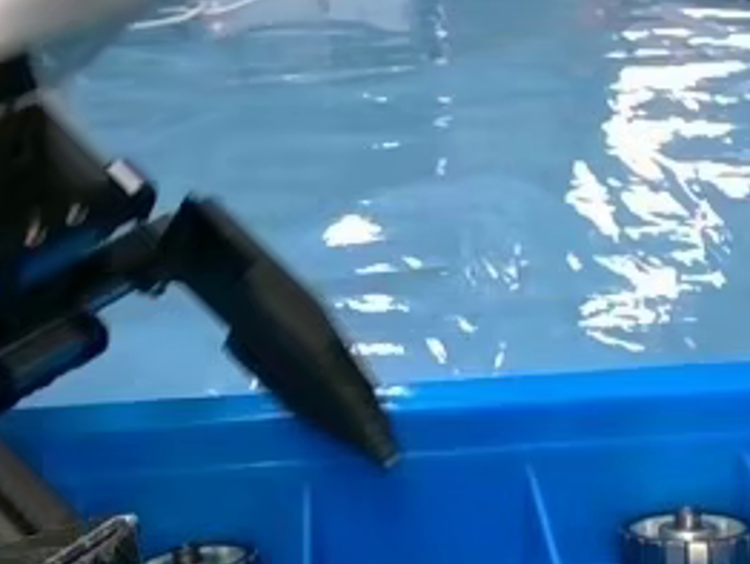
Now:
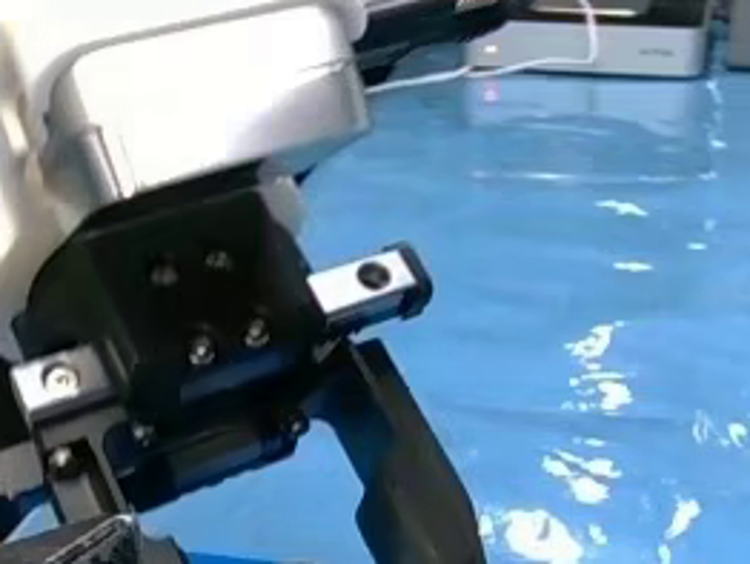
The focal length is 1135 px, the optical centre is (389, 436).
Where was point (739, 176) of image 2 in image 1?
[469, 58]
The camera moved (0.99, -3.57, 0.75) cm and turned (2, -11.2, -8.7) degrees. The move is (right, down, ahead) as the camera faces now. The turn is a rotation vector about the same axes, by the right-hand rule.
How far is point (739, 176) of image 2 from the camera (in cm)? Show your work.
Same point in image 1: (469, 58)
Lens distortion: small
Without the rotation = (469, 58) rotated by (-2, 11.2, 8.7) degrees = (751, 122)
Shift in y = 122 - 176 = -54 px
Pixels from centre = 122 - 436 = -314 px
Depth = (focal length * move down - pixels from centre * move ahead) / shift = (1135 * (-3.57) - (-314) * 0.75) / (-54) = (-4051.95 - (-235.5)) / (-54) = -3816.45 / (-54) = 70.7 cm
